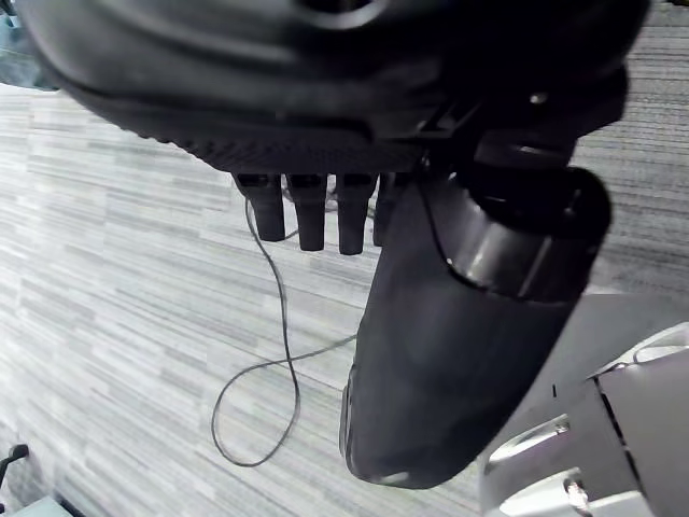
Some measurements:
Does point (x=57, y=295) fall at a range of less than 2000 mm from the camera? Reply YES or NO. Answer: YES
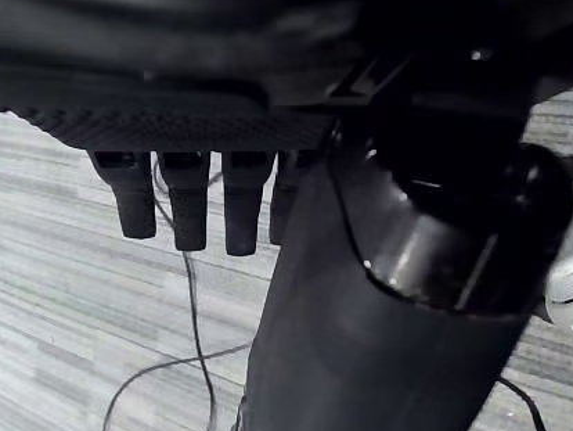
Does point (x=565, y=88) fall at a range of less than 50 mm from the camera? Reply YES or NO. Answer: NO
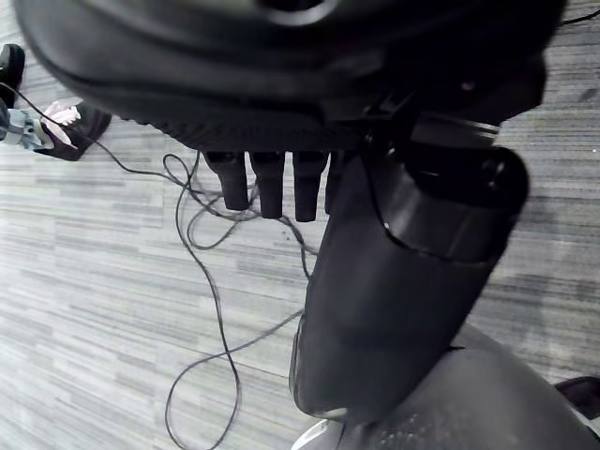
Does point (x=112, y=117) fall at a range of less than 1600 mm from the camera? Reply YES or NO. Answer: YES
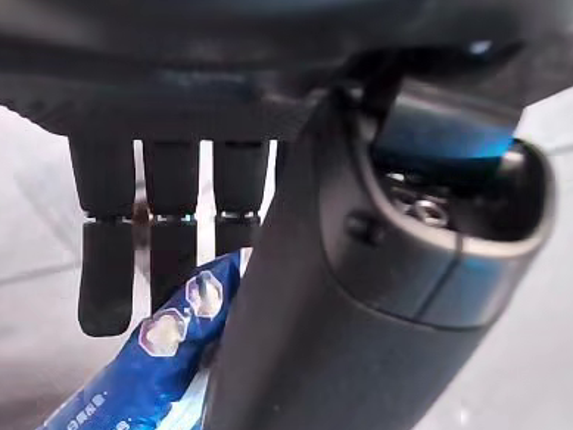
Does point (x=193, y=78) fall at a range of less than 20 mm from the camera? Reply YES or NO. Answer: NO
